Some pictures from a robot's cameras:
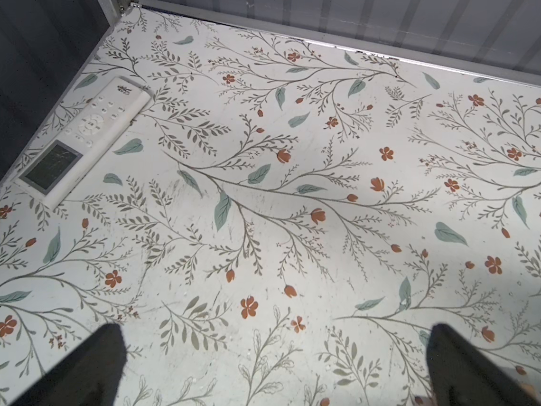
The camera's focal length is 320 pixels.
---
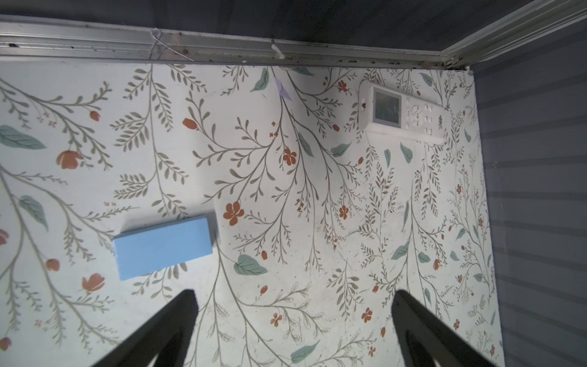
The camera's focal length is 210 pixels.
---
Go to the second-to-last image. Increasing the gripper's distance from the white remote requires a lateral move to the right.
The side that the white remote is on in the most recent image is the right.
